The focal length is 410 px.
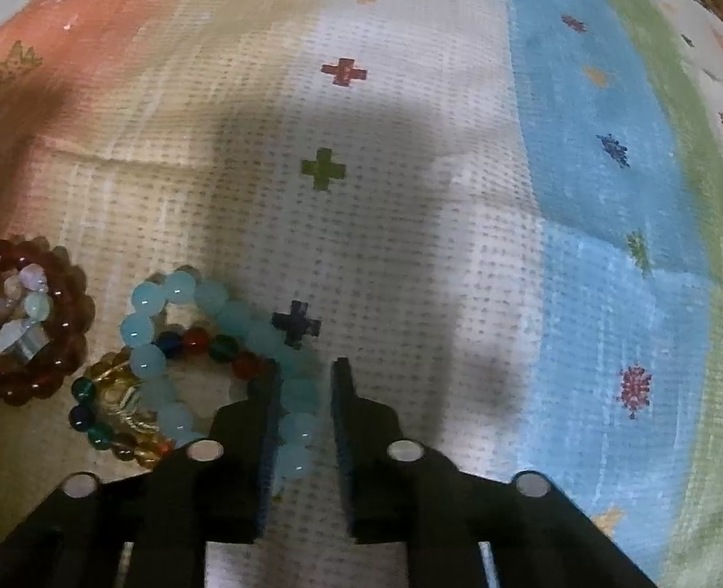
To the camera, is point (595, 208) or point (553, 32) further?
point (553, 32)

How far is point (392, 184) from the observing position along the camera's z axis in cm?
14.5

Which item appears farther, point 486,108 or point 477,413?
point 486,108

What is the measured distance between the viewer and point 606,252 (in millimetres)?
150

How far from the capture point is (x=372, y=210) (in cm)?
14.2

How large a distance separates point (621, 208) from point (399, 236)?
0.367ft

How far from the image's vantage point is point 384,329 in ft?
0.43

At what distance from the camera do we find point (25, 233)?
12.3 centimetres

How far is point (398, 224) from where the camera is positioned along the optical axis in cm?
14.1

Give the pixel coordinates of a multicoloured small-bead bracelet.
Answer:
(93,427)

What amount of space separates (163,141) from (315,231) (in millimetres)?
73

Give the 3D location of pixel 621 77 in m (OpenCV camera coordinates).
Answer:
(0.170, -0.131, 0.195)

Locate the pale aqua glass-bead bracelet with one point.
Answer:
[152,319]

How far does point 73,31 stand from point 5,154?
86 mm

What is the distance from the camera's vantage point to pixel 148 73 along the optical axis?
0.491ft

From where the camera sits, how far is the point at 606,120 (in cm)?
17.8

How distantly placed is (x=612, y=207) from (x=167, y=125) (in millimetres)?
196

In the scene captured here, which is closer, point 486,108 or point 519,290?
point 519,290

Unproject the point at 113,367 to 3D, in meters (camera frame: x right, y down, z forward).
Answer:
(-0.082, 0.026, 0.118)
